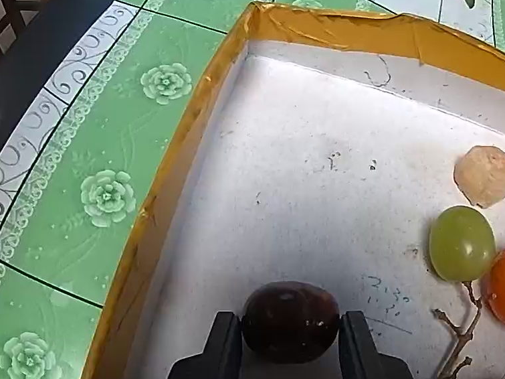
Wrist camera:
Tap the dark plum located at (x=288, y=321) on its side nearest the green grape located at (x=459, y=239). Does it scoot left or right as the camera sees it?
left
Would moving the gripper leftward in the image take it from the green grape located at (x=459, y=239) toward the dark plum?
yes
